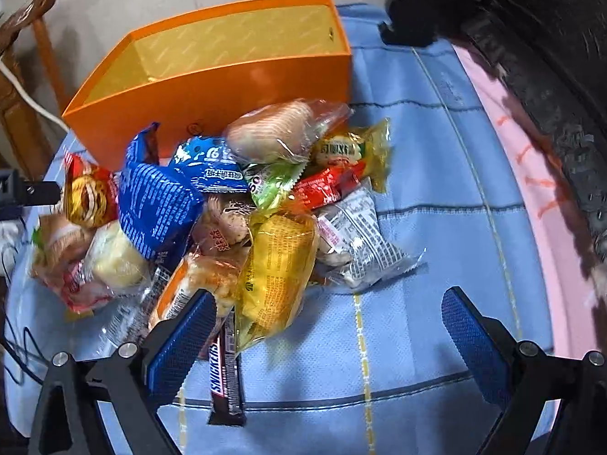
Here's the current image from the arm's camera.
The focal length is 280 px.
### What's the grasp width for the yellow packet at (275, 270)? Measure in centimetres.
Somewhere near 4.3 centimetres.

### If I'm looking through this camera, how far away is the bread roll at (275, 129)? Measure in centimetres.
It's roughly 18.1 centimetres from the lens.

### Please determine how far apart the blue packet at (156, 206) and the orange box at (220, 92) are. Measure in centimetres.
They're about 13.0 centimetres apart.

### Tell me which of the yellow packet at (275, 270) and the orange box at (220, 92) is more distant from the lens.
The orange box, I'd say.

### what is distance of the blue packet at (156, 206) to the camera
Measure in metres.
Its depth is about 0.163 metres.

